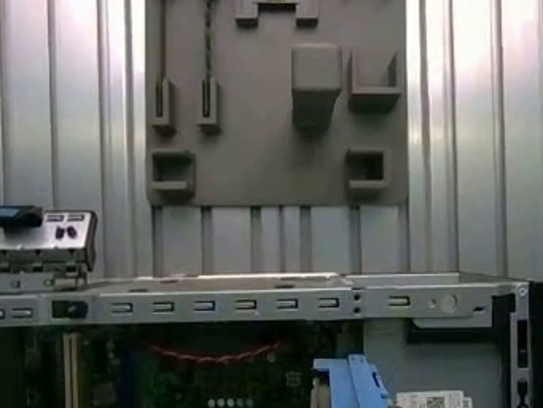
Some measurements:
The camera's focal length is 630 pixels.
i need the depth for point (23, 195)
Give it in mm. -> about 521mm
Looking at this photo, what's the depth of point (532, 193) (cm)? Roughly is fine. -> about 50cm
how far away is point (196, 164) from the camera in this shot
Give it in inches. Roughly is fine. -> about 20in
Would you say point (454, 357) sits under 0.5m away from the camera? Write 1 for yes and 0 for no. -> 1
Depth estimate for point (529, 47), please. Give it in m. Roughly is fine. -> about 0.51m
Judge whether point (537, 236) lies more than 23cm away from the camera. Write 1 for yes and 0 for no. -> 1
